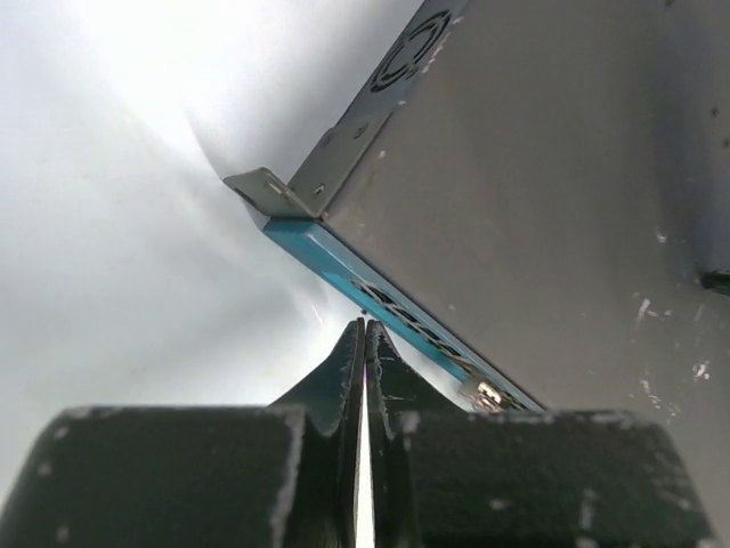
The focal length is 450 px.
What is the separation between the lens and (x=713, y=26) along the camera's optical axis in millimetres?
226

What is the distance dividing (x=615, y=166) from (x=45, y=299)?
8.67 inches

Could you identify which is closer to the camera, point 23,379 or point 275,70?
point 23,379

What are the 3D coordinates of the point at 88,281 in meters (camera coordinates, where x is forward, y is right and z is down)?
(0.134, -0.085, 0.001)

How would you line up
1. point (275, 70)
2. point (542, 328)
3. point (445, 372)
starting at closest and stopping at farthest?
1. point (275, 70)
2. point (542, 328)
3. point (445, 372)

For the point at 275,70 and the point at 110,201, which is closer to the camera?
the point at 110,201

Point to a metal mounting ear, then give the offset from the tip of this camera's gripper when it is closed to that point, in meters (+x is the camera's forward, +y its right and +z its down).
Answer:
[272,191], offset (-0.024, -0.026, -0.042)

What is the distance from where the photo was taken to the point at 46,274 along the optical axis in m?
0.129

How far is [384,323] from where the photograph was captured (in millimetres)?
188

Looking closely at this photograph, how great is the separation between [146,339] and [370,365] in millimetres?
82

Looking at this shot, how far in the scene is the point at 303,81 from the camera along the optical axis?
0.163 m

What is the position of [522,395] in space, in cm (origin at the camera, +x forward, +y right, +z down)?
(17.7, 6.1, 4.7)

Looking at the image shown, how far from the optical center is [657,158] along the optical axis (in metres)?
0.212

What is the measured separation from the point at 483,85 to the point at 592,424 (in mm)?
141

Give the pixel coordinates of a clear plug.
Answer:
[488, 397]

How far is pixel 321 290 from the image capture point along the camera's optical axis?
0.573 ft

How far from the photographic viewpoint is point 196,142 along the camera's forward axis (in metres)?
0.146

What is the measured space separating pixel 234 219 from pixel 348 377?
0.274ft

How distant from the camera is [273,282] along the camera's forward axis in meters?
0.165
